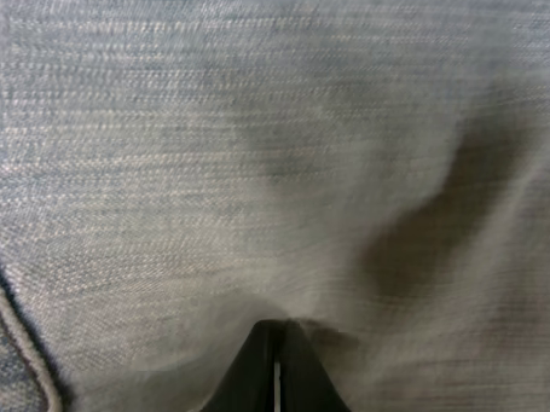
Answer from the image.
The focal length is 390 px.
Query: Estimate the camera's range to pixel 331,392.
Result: Its depth is about 6.2 cm.
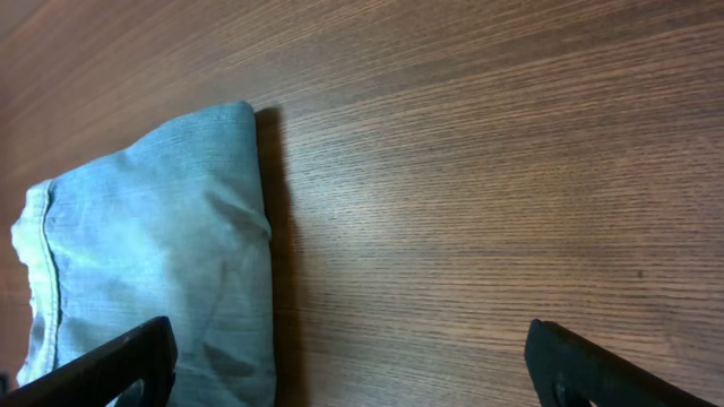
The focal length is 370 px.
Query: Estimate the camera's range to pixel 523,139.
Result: Its depth is about 19.1 cm.
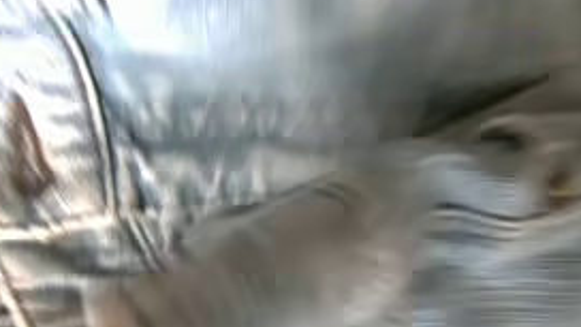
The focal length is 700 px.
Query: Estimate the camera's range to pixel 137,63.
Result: Its depth is about 20.9 cm.
